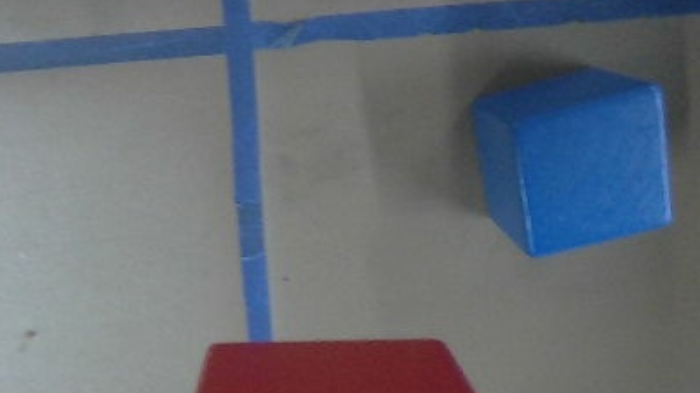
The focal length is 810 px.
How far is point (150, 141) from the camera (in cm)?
30.5
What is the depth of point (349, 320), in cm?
33.5
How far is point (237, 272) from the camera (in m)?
0.33
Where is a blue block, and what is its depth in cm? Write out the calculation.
Pixel: (572, 146)
Edge pixels: (484, 180), (666, 138)
Apparent size = sqrt((666 - 484)^2 + (180 - 138)^2) = 187 px
True size: about 6.2 cm
Distance from the camera = focal length * true size / apparent size = 810 * 6.2 / 187 = 26.9 cm
